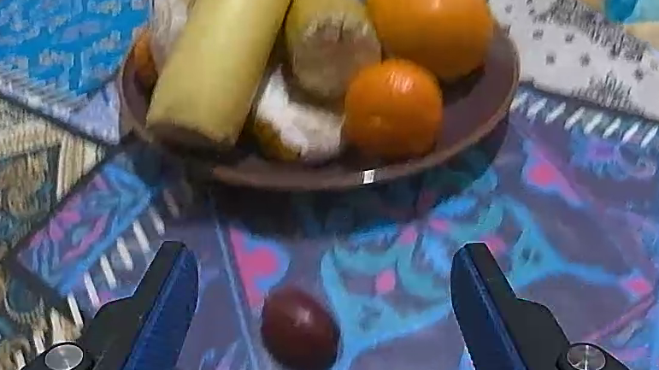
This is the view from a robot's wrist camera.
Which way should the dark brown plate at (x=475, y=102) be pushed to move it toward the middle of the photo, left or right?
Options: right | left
left
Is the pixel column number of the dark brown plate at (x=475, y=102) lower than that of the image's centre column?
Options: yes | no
no
